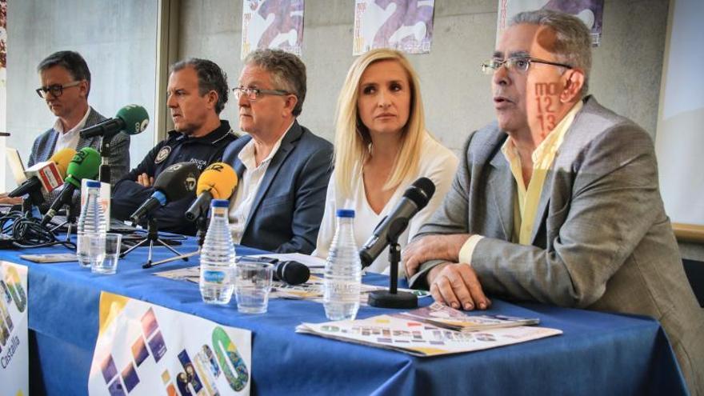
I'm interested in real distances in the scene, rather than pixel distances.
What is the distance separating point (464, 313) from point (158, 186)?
106cm

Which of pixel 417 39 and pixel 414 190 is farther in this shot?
pixel 417 39

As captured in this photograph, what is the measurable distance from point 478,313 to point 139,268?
92 cm

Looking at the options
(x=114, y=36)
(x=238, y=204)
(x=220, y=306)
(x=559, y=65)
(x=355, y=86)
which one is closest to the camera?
(x=220, y=306)

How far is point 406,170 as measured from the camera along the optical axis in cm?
241

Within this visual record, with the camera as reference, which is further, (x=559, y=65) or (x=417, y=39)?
(x=417, y=39)

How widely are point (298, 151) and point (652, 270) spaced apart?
1.62 m

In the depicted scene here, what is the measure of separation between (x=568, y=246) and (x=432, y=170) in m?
0.87

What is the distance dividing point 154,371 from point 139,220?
0.59 metres

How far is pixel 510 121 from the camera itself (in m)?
1.84

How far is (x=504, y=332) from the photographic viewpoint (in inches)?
49.9

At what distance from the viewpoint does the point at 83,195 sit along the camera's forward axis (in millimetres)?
2367

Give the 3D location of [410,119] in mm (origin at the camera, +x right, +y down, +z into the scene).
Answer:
(199, -265, 2500)

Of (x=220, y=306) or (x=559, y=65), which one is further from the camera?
(x=559, y=65)

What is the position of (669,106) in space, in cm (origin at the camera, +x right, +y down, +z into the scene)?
(123, -35, 288)

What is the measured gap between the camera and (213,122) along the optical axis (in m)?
3.64

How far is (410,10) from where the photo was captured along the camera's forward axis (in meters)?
3.95

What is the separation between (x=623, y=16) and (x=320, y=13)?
1.99 meters

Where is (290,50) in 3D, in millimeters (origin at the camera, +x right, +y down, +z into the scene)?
(-388, -938, 4688)

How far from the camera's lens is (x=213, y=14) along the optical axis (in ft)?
17.2

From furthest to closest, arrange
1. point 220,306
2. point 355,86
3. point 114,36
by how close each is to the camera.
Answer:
point 114,36 → point 355,86 → point 220,306

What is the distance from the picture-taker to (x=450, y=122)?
12.4ft

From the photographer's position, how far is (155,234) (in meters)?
2.06
